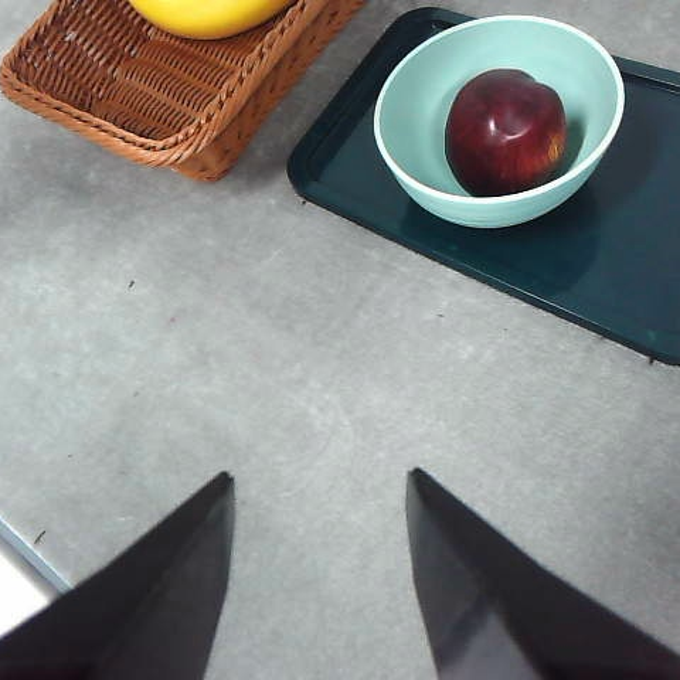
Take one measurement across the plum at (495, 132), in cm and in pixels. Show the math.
True size: about 6.0 cm
Edge pixels: (445, 132), (567, 132)
Size in pixels = 567 - 445 = 122 px
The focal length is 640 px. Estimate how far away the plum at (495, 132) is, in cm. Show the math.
Depth = focal length * true size / size in pixels = 640 * 6.0 / 122 = 31.5 cm
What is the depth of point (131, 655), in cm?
7.3
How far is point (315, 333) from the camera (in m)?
0.36
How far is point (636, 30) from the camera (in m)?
0.39
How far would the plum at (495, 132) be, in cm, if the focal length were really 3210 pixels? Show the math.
Depth = focal length * true size / size in pixels = 3210 * 6.0 / 122 = 157.9 cm
